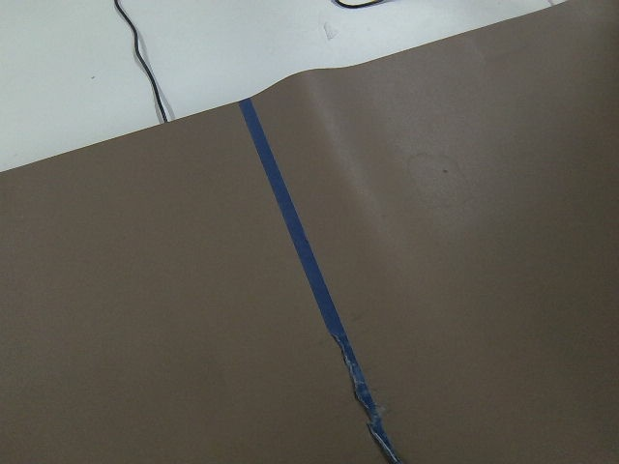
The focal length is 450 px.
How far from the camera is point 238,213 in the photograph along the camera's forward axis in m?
0.327

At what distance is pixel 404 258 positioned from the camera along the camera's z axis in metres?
0.313

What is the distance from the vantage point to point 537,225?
1.059 feet

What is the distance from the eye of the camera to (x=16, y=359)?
0.947 ft

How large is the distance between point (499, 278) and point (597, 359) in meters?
0.076

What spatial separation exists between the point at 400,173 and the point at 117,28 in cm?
40.3

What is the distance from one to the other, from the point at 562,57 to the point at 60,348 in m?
0.447

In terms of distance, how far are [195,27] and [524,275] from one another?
0.451 metres

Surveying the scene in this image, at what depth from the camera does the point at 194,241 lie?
31.9 cm

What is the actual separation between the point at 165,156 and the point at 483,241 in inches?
9.56

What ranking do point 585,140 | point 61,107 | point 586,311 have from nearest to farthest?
point 586,311 < point 585,140 < point 61,107

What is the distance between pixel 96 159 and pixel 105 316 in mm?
123

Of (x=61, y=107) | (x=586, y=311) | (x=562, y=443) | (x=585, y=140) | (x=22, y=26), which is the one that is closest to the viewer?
(x=562, y=443)

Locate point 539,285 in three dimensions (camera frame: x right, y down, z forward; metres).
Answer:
(0.156, 0.035, 0.305)

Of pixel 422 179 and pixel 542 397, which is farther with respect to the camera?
pixel 422 179

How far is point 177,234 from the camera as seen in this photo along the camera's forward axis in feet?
1.053

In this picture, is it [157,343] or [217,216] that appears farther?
[217,216]

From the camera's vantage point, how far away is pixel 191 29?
529 millimetres

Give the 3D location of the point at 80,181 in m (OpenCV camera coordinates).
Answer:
(-0.172, -0.040, 0.337)

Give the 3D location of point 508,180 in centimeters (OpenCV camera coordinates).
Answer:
(14.8, -4.1, 33.7)

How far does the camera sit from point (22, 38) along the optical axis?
1.715 ft

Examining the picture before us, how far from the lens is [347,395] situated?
28.0cm

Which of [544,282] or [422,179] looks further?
[422,179]
